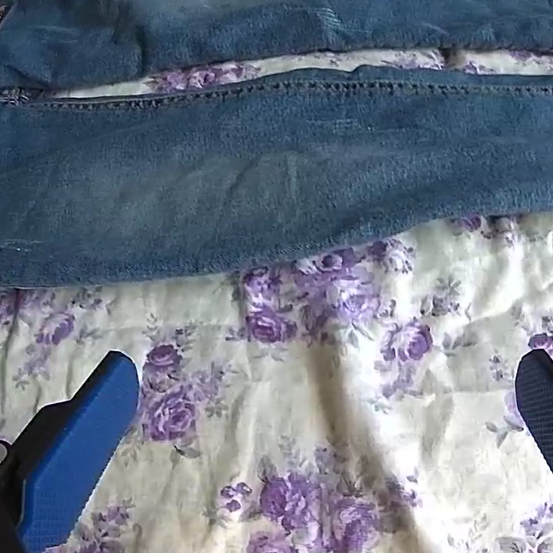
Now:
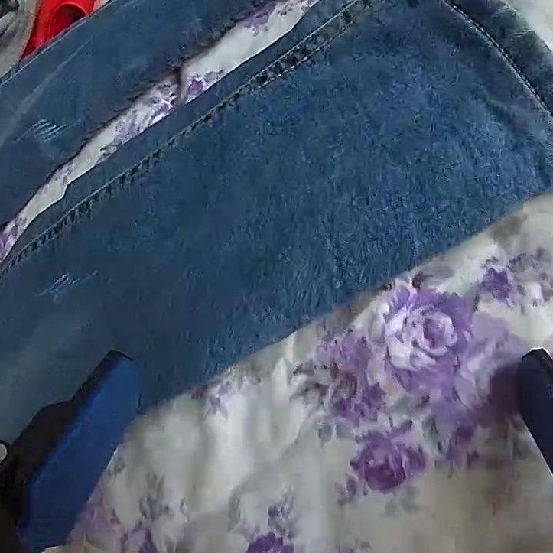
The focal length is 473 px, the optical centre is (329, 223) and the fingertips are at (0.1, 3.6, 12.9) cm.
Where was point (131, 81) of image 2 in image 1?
[425, 34]
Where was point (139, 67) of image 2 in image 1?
[434, 30]
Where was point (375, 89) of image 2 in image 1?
out of view
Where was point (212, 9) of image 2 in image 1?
[501, 32]
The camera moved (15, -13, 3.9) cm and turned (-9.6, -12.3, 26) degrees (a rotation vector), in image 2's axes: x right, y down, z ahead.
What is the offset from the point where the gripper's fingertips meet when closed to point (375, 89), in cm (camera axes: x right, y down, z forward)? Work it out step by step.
Same point in image 1: out of view, so can't triangulate
Depth by eye ≈ 14.6 cm
Right of the camera ≈ 1.5 cm
Down from the camera ≈ -4.3 cm
From the fingertips = (right, down, depth) - fingertips = (1.5, -4.3, 14.6) - (0.1, 3.6, 12.9) = (1.4, -7.9, 1.7) cm
Would the fingertips close on that exact spot? no
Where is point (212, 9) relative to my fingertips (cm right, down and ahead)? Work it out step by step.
Same point in image 1: (501, 32)
Lens distortion: too large to triangulate
Depth by eye ≈ 20.2 cm
Right of the camera ≈ -5.5 cm
Down from the camera ≈ -10.1 cm
From the fingertips = (right, down, depth) - fingertips = (-5.5, -10.1, 20.2) - (0.1, 3.6, 12.9) = (-5.6, -13.7, 7.3) cm
Would the fingertips close on that exact spot? no
